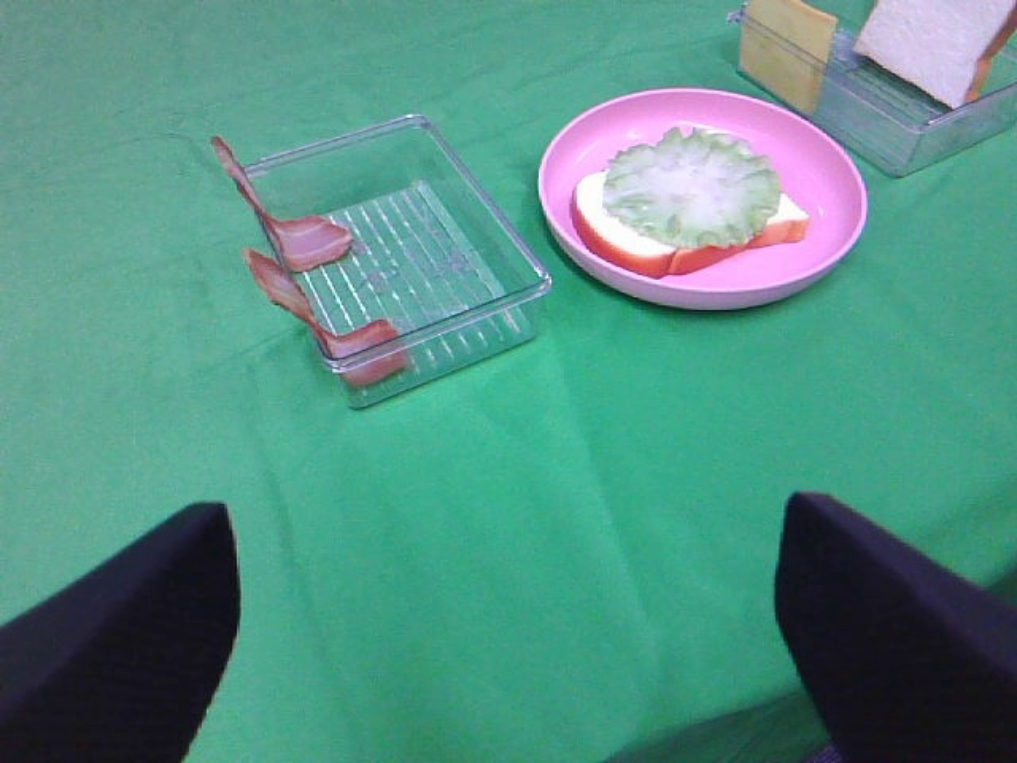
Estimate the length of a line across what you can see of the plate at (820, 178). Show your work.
Real size ≈ 20.7 cm
Opposite edges: (541, 198), (866, 198)
Size in pixels = 866 - 541 = 325 px
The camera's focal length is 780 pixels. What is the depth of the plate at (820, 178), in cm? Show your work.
Distance = focal length · real size / size in pixels = 780 · 20.7 / 325 = 49.7 cm
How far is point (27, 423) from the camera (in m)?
0.440
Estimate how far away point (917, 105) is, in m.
0.618
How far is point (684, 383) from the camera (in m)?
0.448
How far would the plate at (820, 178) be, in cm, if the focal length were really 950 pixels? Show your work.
Distance = focal length · real size / size in pixels = 950 · 20.7 / 325 = 60.5 cm
